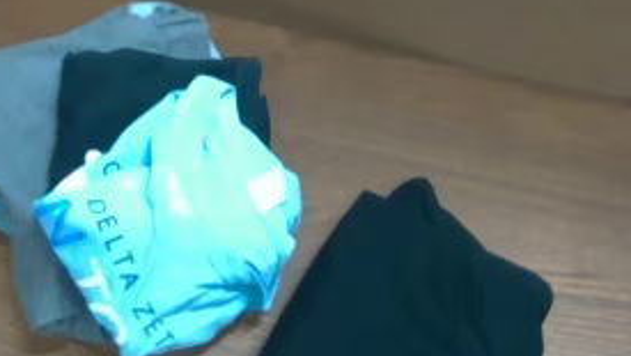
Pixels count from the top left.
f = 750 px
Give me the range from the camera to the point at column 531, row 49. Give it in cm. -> 85.4
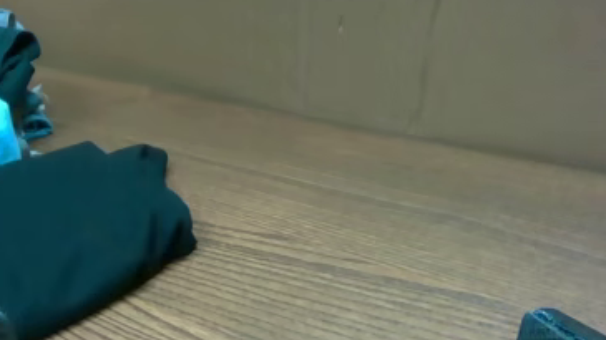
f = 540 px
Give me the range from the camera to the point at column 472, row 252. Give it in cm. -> 45.3
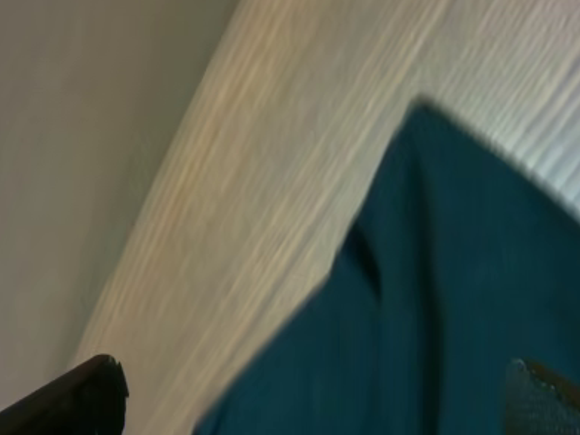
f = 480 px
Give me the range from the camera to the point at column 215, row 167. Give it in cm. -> 39.6
